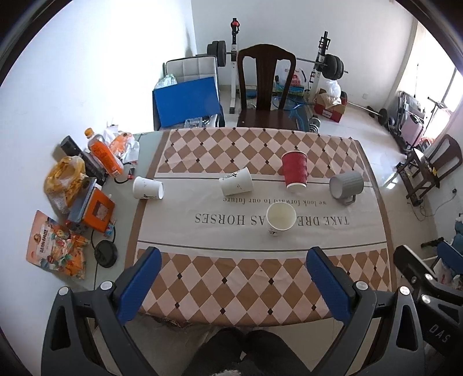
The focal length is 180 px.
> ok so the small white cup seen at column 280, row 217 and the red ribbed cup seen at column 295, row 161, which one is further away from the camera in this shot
red ribbed cup
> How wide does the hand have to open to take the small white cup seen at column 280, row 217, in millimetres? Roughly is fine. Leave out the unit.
80
